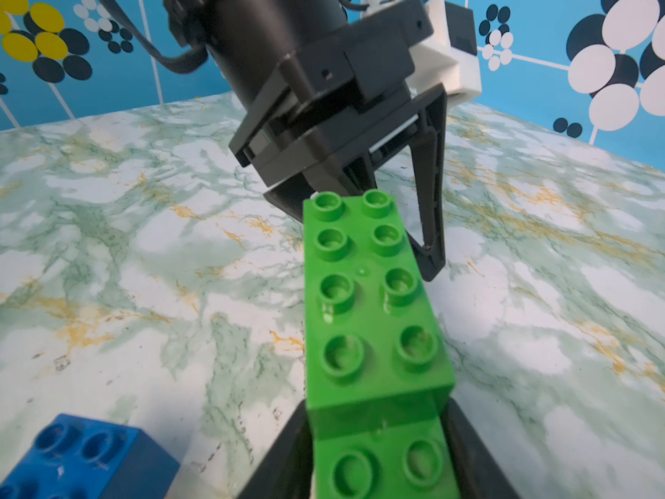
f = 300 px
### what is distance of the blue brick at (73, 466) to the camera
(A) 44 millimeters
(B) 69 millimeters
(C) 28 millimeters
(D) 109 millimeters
D

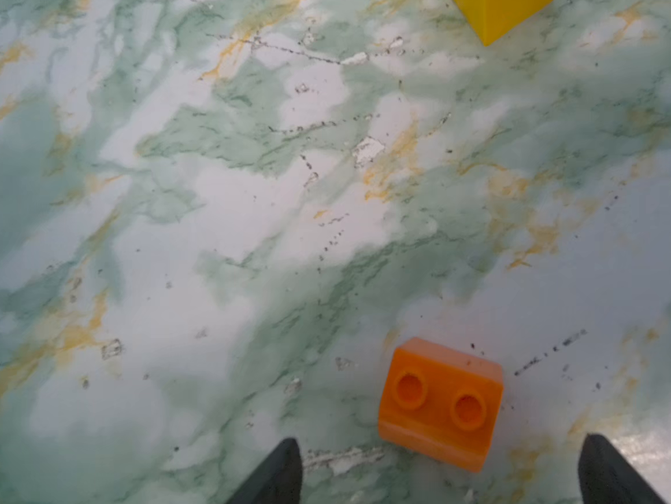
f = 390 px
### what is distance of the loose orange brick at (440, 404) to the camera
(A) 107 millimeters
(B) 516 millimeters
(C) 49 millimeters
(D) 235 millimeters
A

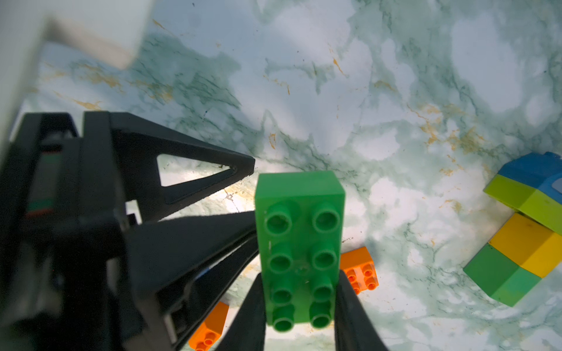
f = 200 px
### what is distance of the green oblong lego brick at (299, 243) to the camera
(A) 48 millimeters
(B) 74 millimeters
B

